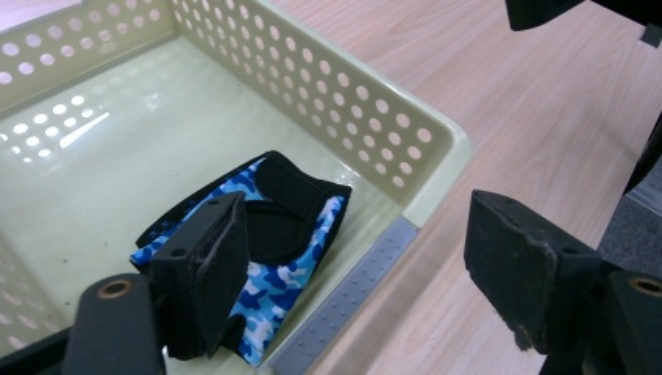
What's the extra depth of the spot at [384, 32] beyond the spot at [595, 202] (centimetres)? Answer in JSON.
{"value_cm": 8.3}

